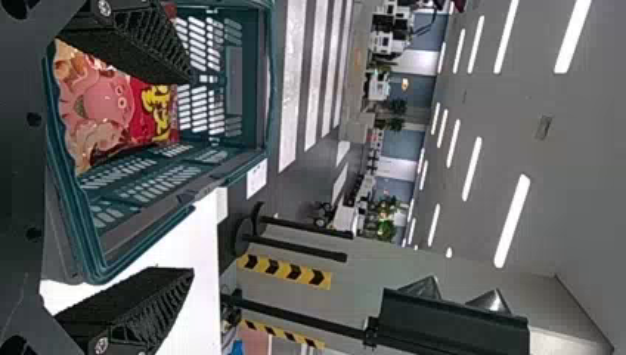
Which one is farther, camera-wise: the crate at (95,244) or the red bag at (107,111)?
the red bag
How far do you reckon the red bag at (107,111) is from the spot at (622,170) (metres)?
approx. 3.11 m
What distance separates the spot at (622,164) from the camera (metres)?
approx. 2.28 m
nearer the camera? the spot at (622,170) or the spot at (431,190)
the spot at (622,170)
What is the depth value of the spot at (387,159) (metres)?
approx. 14.73 m
